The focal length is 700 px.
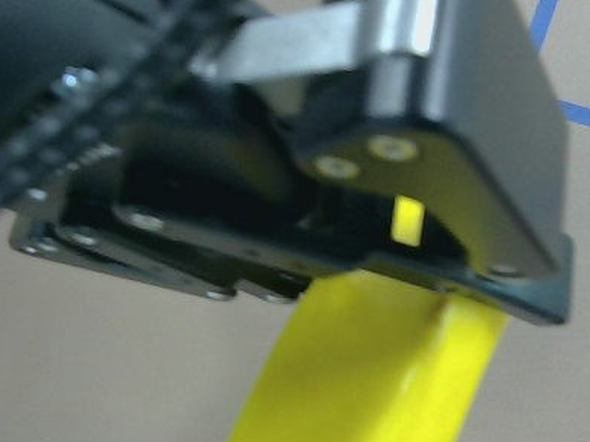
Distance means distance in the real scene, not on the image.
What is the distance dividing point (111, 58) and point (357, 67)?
0.101 feet

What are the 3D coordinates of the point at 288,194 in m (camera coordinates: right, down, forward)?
(-0.001, -0.005, 0.120)

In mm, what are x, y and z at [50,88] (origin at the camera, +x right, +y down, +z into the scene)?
(-29, -16, 82)

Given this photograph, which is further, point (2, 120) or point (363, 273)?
point (363, 273)

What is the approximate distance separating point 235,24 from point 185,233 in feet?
0.14

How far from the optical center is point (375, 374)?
13.9cm

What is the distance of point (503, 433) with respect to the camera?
361mm

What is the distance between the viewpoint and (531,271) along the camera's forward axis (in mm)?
119

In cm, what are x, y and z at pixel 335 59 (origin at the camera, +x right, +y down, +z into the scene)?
(0.5, -1.9, 8.3)

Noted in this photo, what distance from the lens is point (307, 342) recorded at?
15.1 centimetres

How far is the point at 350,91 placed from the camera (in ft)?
0.27

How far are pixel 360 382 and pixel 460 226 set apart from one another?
4.9 cm

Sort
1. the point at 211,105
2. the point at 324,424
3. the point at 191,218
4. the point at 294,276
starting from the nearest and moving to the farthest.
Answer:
the point at 211,105, the point at 191,218, the point at 324,424, the point at 294,276

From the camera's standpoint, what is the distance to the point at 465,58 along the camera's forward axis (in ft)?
0.26

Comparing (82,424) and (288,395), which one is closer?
(288,395)

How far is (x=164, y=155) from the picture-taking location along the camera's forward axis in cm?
11.0

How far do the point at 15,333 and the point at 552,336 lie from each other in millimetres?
306

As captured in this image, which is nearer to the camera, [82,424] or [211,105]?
[211,105]

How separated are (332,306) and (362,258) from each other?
2.8cm

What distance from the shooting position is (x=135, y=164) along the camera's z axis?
11.5 centimetres

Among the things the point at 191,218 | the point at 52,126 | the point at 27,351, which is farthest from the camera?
the point at 27,351

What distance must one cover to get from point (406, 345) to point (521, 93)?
0.06 metres

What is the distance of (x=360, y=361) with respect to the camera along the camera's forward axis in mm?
142
